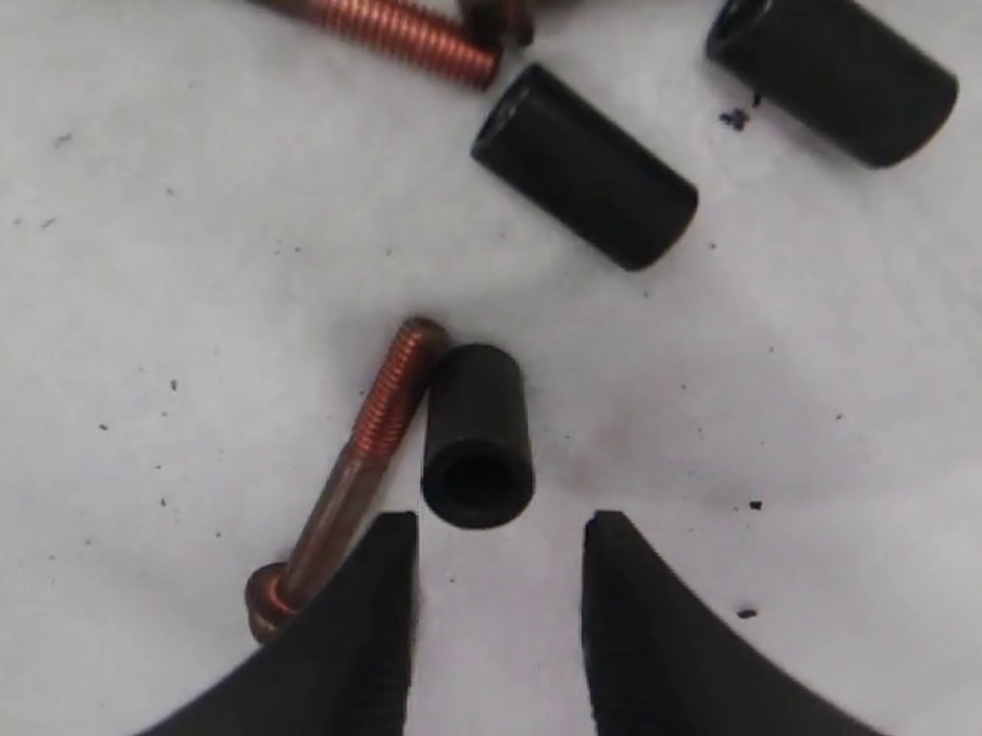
(1) teleop here, will the black sleeve at (477, 434) fit between the pads at 4 centimeters open? Yes or no?
Solution: Yes.
(2) Please, the length of the black sleeve at (477, 434)? No need to be exact. Answer in a sentence.
Solution: I make the black sleeve at (477, 434) about 3 centimeters.
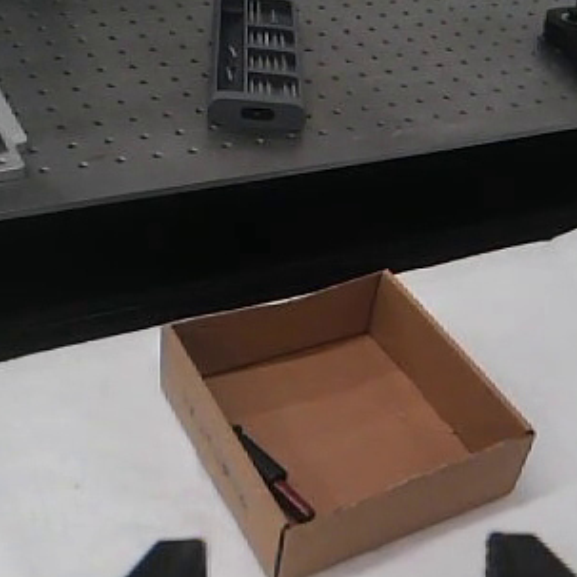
(3) teleop here, will the box at (223, 425) fit between the pads at 6 centimeters open? Yes or no?
Solution: No.
